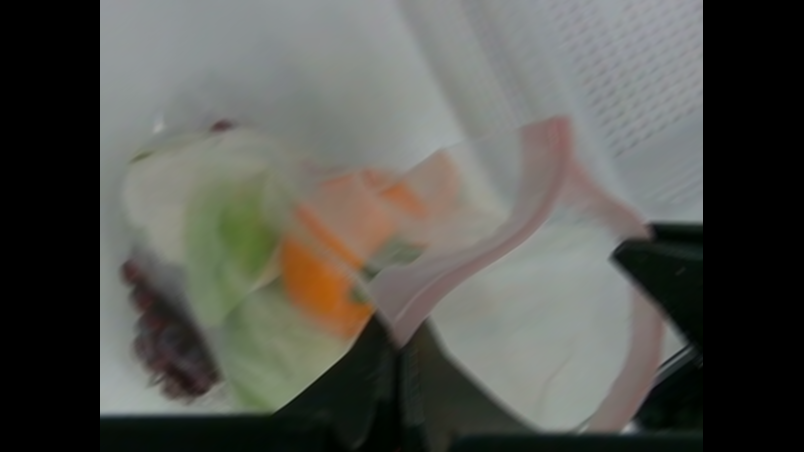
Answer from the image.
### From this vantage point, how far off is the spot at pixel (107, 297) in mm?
393

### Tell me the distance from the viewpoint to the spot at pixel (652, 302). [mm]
234

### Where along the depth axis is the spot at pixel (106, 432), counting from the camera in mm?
33

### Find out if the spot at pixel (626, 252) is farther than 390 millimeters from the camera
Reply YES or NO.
NO.

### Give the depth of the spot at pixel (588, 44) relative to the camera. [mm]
473

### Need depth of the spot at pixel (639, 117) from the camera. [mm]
483

